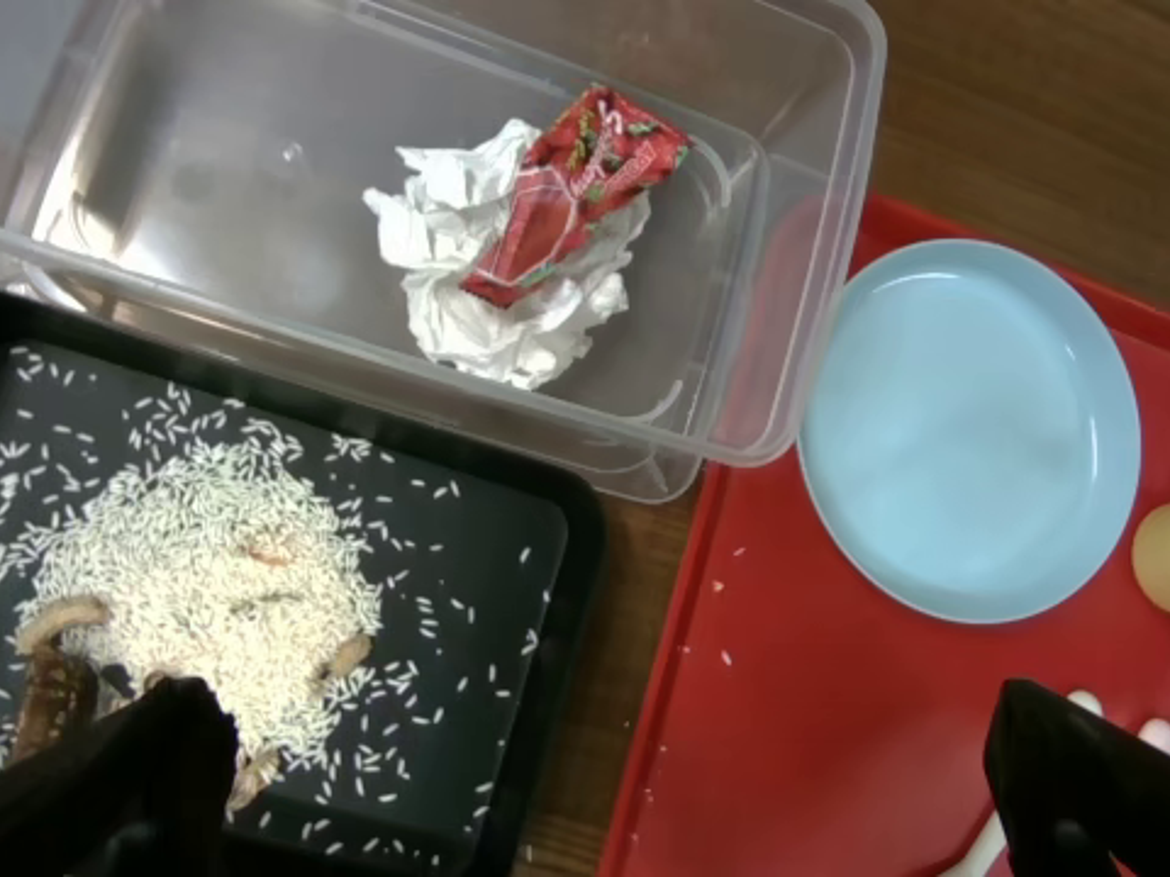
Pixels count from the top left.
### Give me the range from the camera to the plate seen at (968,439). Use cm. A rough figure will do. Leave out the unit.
39

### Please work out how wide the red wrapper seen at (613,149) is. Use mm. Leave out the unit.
39

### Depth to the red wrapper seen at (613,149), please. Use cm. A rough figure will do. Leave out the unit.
35

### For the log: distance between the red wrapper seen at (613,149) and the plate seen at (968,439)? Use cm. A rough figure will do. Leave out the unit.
22

